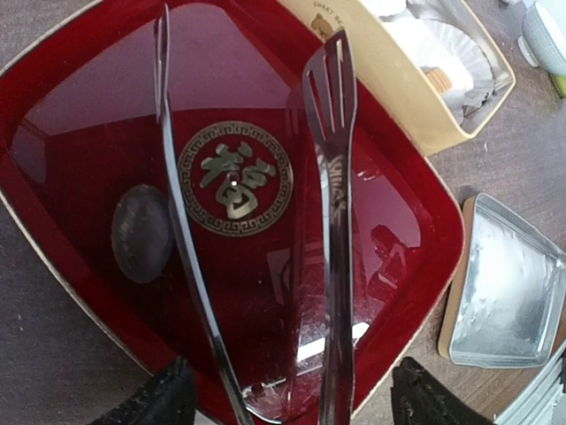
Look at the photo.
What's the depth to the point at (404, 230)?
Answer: Approximately 16.4 cm.
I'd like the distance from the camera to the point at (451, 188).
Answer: Approximately 18.5 cm.
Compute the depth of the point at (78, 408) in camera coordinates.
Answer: The point at (78, 408) sits about 9.8 cm away.
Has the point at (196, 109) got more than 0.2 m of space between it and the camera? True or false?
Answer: false
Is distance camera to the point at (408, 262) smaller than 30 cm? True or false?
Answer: true
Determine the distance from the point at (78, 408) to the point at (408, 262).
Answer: Straight line: 19.3 cm.
